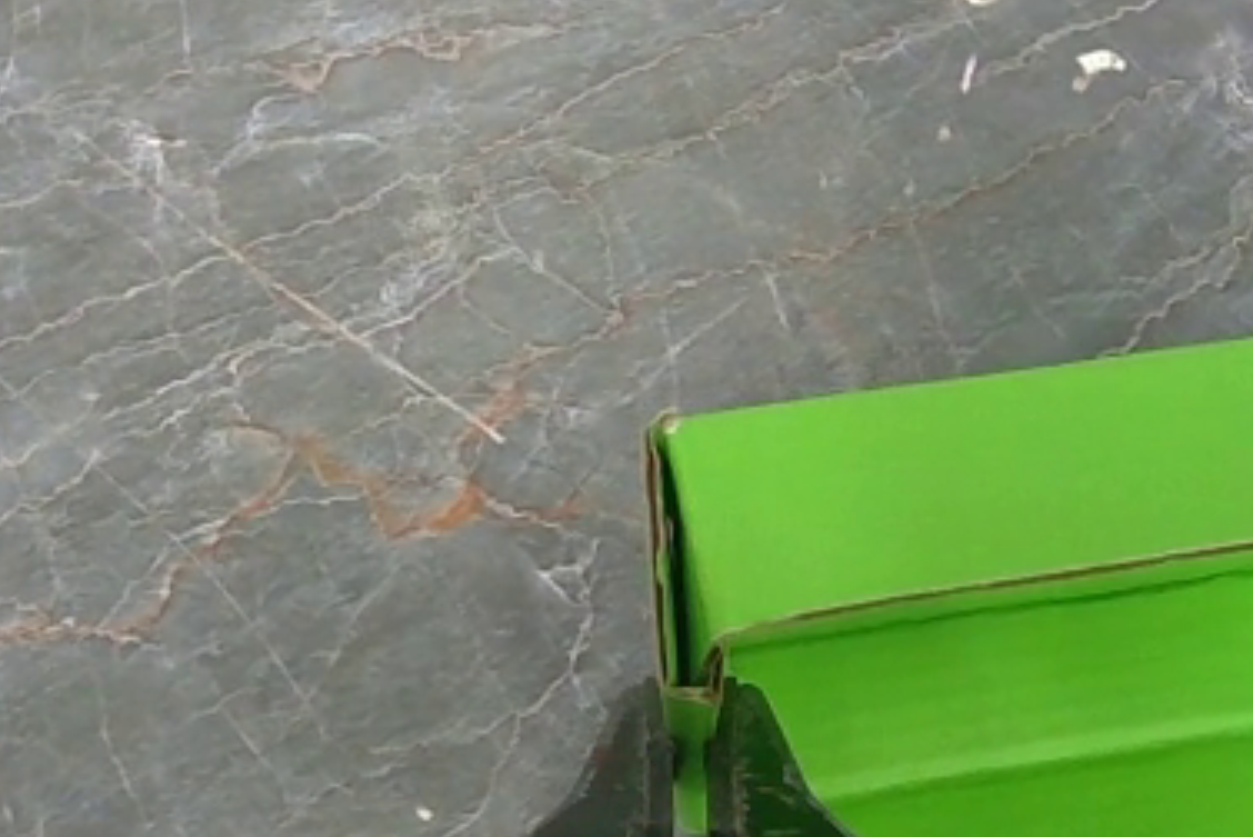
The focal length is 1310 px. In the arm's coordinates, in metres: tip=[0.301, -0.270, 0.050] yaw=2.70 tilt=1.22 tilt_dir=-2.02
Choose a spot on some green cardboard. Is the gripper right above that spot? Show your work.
Green cardboard: pixel (1144, 651)
Spot straight below the gripper: (696, 727)
Error right in the picture ≈ 0.061 m
Error up in the picture ≈ 0.016 m
Picture right, in the arm's axes = (cos(yaw), sin(yaw)) = (cos(2.70), sin(2.70)) = (-0.904, 0.427)
Picture up, in the arm's axes = (-sin(yaw), cos(yaw)) = (-0.427, -0.904)
Move = error right × picture right + error up × picture up = 0.061 × (-0.904, 0.427) + 0.016 × (-0.427, -0.904) = (-0.062, 0.012) m
Target = tip + move = (0.301, -0.270) + (-0.062, 0.012) = (0.239, -0.258) m
Distance to move = √((-0.062)² + 0.012²) = 0.063 m
Lined up (within 0.02 m)? 0.063 ≥ 0.02, so no
